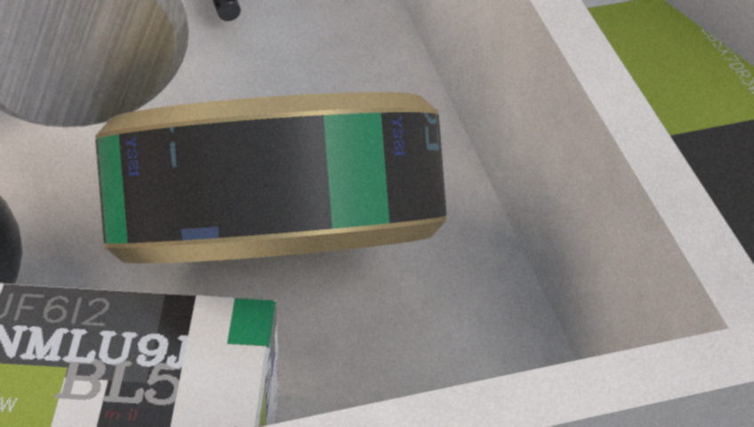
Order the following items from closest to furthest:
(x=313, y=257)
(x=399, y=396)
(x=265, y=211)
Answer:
(x=265, y=211), (x=399, y=396), (x=313, y=257)

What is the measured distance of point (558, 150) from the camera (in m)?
0.314

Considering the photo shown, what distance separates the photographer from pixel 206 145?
0.273 metres

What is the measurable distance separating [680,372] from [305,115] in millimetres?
96

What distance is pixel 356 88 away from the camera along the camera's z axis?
0.401 m

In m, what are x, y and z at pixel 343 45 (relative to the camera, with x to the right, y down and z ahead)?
(-0.011, -0.056, 0.416)

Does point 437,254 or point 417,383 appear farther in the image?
point 437,254

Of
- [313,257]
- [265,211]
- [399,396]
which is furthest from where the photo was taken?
[313,257]

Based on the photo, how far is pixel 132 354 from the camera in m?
0.277

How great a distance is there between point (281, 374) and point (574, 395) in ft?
0.358

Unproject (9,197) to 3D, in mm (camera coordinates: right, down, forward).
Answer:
(-106, -4, 361)

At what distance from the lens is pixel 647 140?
28.0cm

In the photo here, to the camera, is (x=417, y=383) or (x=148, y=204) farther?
(x=417, y=383)

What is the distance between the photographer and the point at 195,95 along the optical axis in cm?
39.6

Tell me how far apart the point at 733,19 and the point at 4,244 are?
0.249 m

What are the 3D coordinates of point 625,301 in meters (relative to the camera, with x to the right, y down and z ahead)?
(0.057, 0.020, 0.290)

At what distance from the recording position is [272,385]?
0.295 metres

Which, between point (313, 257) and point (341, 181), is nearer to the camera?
point (341, 181)

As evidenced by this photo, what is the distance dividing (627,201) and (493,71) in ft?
0.282

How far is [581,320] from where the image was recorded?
1.049 feet

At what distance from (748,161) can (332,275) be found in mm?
138

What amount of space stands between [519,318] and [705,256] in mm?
88

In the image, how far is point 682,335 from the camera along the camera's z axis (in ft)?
0.865
